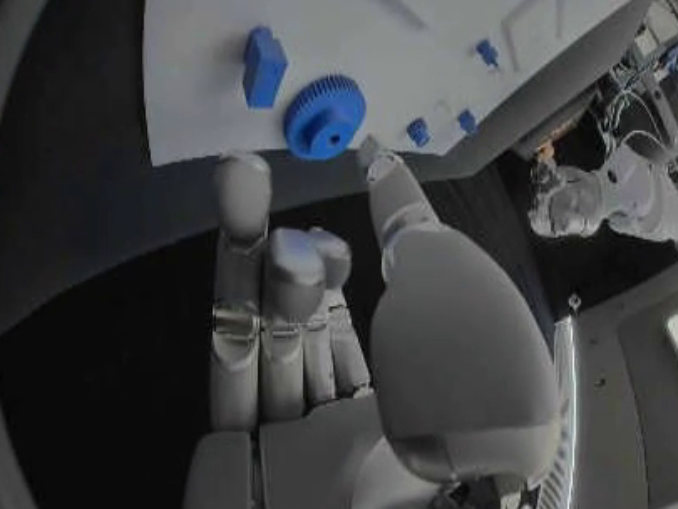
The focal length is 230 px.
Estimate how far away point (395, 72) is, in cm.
14.7
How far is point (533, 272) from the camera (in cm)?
204.8
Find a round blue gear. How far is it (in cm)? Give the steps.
Location: (322, 121)
Opposite edges: (325, 77), (325, 159)
Apparent span = 159 - 77 = 82 px
Real span ≈ 4.8 cm
Depth = focal length * real span / apparent span = 230 * 4.8 / 82 = 13.5 cm
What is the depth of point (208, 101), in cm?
8.8
